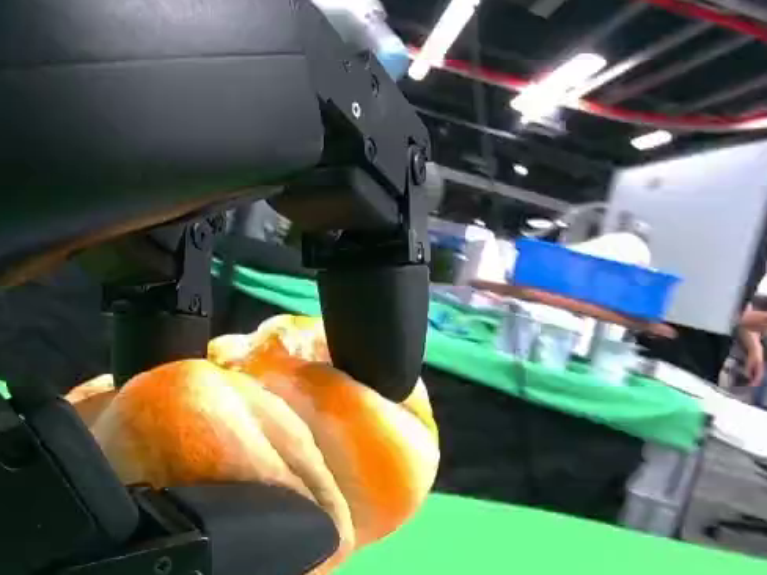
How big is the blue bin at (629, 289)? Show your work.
Physical size ≈ 21.5 cm
Edges: (518, 260), (668, 300)
Size in the image = √((668 - 518)² + (300 - 260)²) = 155 px
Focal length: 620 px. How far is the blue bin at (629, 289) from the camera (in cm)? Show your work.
Distance = focal length · physical size / size in the image = 620 · 21.5 / 155 = 86.0 cm
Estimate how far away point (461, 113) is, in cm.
493.4
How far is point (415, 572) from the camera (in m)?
0.360
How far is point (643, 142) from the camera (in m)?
5.043
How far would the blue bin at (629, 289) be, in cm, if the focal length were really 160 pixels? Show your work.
Distance = focal length · physical size / size in the image = 160 · 21.5 / 155 = 22.2 cm
